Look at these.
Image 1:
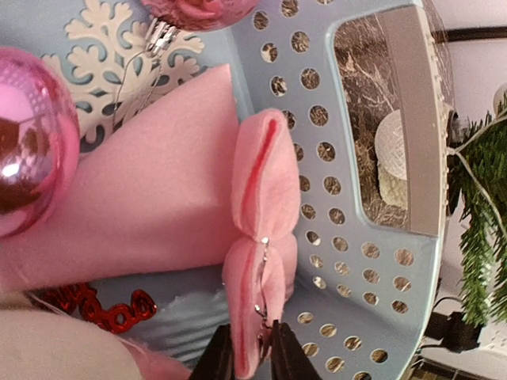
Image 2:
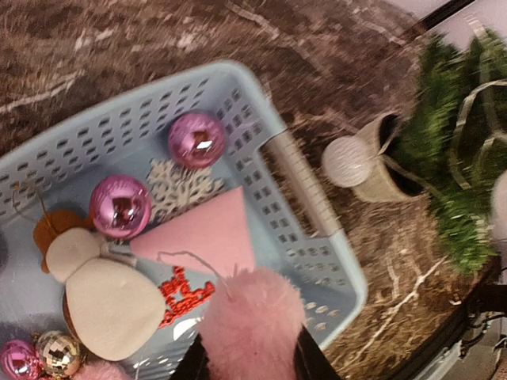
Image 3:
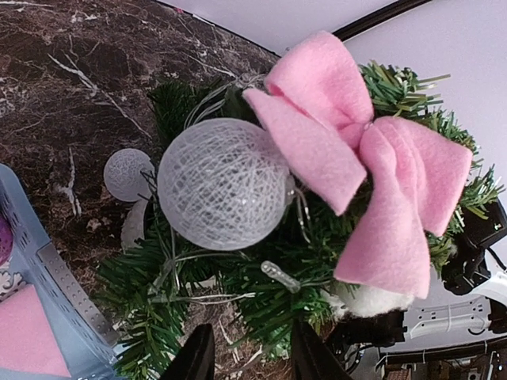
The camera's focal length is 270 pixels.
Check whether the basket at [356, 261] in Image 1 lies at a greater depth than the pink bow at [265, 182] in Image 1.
Yep.
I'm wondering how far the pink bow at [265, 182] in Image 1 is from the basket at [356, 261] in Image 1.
About 0.064 m.
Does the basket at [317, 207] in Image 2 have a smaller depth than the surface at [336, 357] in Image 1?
Nope.
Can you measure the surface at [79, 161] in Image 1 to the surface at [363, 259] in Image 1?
About 0.120 m.
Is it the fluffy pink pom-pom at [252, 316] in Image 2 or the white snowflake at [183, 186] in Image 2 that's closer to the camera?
The fluffy pink pom-pom.
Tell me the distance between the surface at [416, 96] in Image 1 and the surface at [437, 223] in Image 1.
About 0.045 m.
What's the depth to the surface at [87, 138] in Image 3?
About 0.253 m.
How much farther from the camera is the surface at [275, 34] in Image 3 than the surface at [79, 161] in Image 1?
0.572 m.
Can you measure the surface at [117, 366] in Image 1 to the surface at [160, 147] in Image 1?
About 0.072 m.
